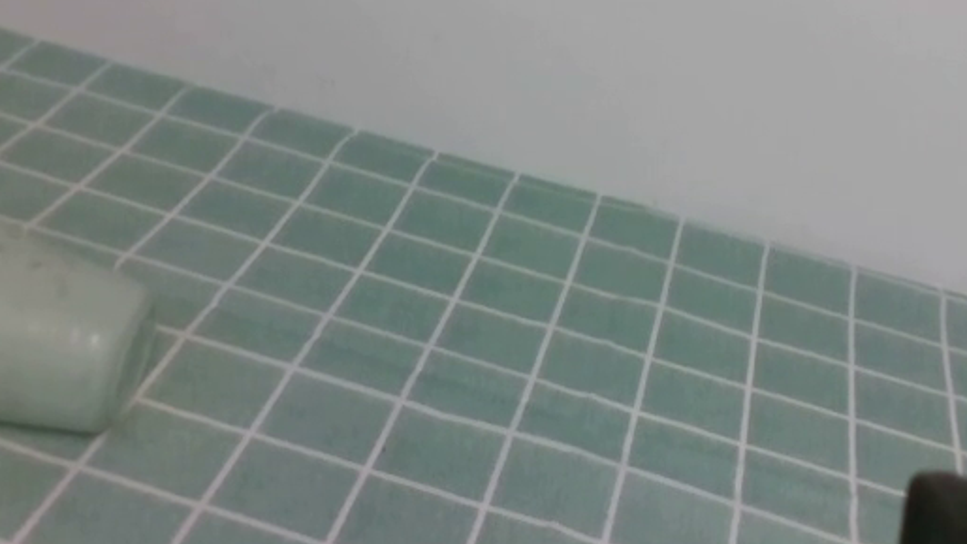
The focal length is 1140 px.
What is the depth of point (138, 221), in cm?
55.0
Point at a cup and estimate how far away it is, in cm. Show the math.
Location: (17, 337)
Edge pixels: (18, 424), (47, 242)
Apparent size = √((47 − 18)² + (424 − 242)²) = 184 px
Real size ≈ 7.1 cm
Distance = focal length × real size ÷ apparent size = 1140 × 7.1 ÷ 184 = 44.0 cm
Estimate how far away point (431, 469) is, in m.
0.454
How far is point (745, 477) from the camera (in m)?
0.484
